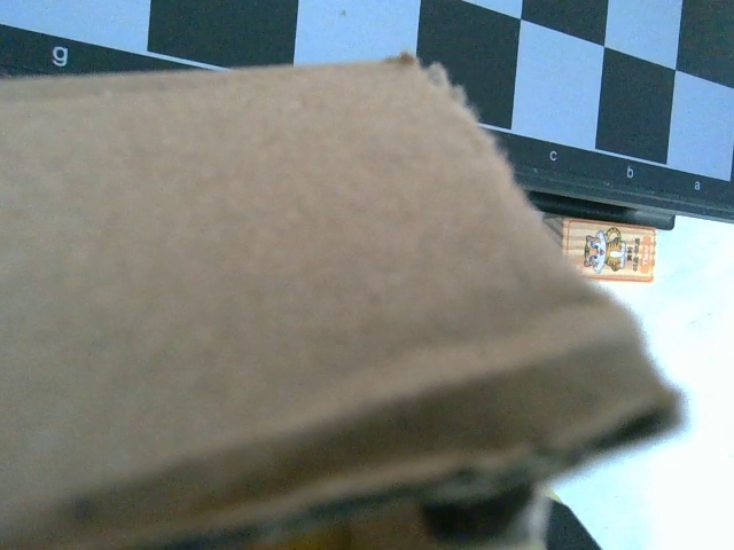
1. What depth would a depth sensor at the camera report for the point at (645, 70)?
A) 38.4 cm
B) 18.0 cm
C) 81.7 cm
B
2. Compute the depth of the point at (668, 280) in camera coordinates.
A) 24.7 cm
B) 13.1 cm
A
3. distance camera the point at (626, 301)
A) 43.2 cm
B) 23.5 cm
B
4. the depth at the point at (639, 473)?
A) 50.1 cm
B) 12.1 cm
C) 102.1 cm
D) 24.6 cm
D
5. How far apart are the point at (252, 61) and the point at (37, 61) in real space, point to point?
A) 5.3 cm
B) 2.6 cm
A
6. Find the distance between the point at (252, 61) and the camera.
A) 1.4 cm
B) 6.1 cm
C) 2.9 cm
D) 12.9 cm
D
